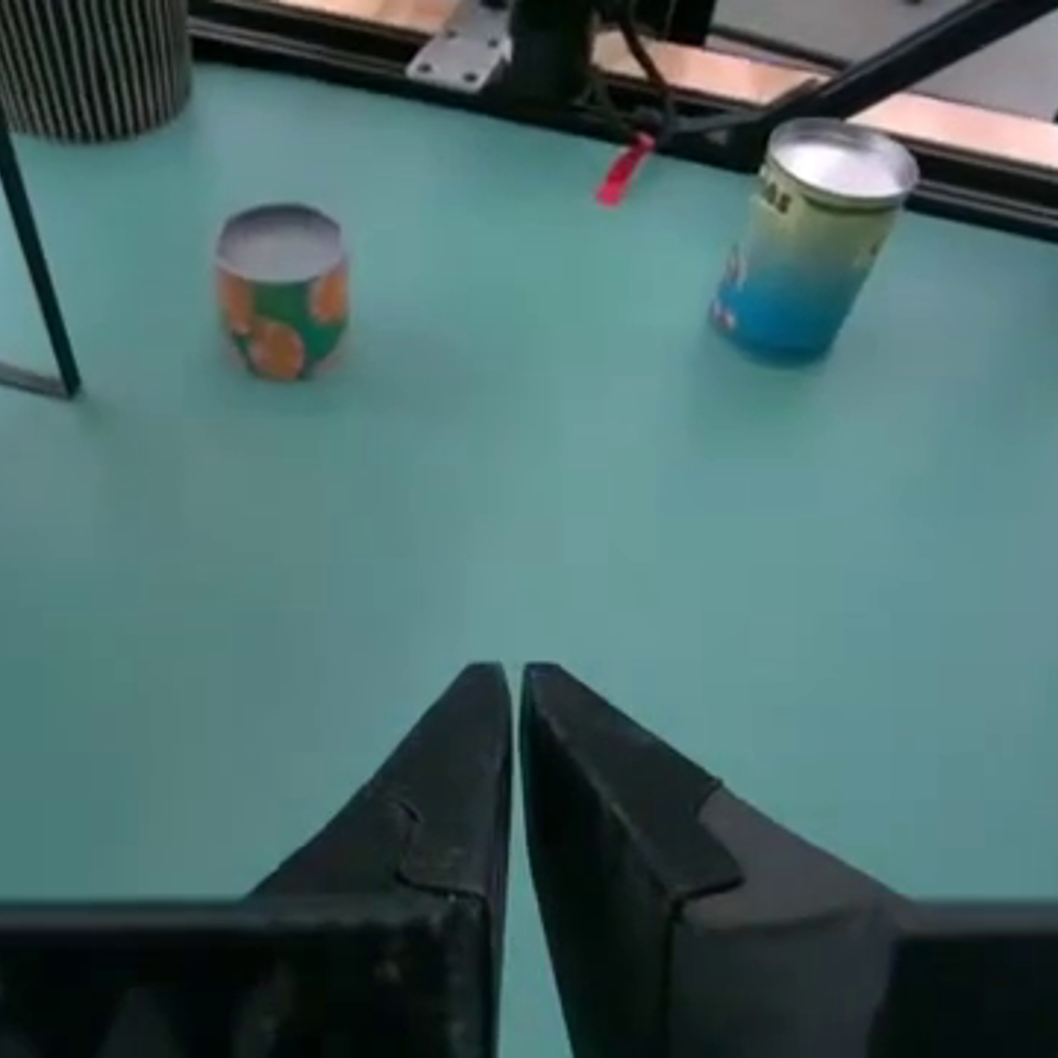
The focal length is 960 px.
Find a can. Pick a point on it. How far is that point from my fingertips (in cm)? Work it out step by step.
Where the fingertips would meet: pixel (517, 705), depth: about 11.0 cm
Can: pixel (836, 180), depth: about 42.5 cm
Forward = object depth - fingertip depth = 42.5 - 11.0 = 31.5 cm
Right of the fingertips: about 17.3 cm
Down from the fingertips: about -18.0 cm
Total distance = sqrt(forward^2 + right^2 + down^2) = sqrt(31.5^2 + 17.3^2 + (-18.0)^2) = 40.2 cm
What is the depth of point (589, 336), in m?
0.49
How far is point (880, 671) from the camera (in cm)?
37.5
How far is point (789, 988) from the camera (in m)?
0.04
